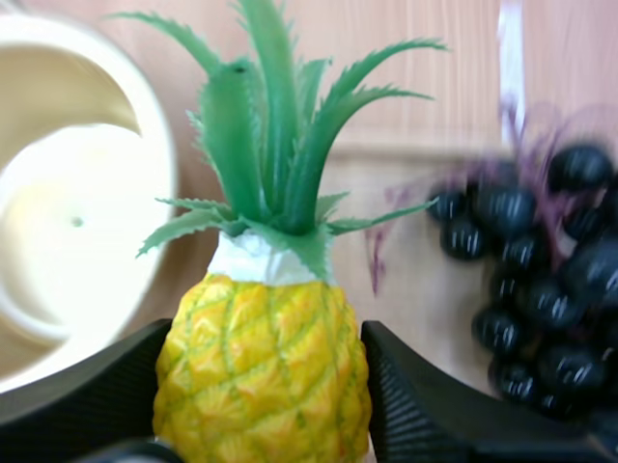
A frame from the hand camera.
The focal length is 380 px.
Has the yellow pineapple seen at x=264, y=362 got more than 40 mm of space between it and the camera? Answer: Yep.
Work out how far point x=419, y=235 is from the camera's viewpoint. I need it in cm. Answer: 18.6 cm.
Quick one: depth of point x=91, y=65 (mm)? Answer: 158 mm.
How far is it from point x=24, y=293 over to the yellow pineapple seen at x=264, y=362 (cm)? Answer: 19.7 cm.
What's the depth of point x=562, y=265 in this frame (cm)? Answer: 12.9 cm.
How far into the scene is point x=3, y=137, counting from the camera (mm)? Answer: 206 mm.
